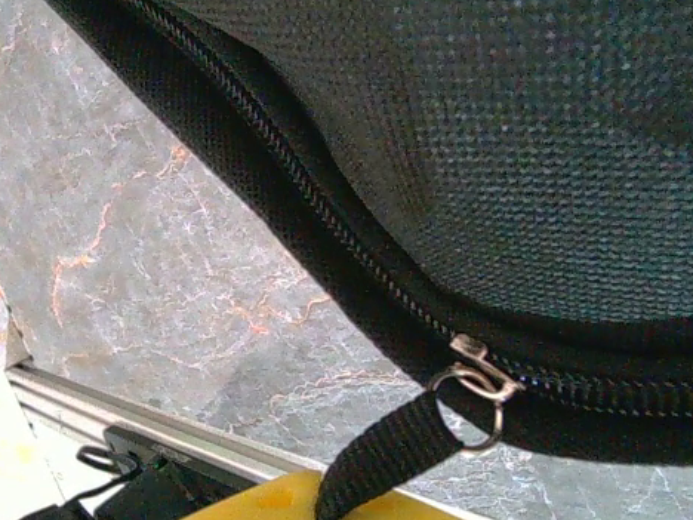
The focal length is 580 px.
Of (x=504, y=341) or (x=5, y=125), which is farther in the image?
(x=5, y=125)

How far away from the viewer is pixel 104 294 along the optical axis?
1.354 ft

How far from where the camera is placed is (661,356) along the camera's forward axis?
0.296 ft

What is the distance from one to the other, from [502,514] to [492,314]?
20.1cm

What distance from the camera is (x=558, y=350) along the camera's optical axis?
9.5 centimetres

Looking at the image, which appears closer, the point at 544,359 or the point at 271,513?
the point at 271,513

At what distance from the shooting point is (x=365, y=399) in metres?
0.287

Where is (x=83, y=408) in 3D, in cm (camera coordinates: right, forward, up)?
(-24.7, 53.1, -13.9)

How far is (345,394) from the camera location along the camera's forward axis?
295 millimetres

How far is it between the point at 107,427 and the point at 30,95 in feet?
0.947

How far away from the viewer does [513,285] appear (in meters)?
0.093

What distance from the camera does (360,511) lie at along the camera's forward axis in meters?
0.075

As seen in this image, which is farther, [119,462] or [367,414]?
[119,462]

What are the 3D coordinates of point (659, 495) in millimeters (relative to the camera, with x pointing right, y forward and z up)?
(115, 211, -87)

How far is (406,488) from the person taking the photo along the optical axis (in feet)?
0.967

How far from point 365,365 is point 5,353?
0.529 m

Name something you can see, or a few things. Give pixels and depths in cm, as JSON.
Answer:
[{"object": "metal slider", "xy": [480, 382], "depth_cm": 9.7}]

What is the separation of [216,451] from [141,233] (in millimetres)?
167
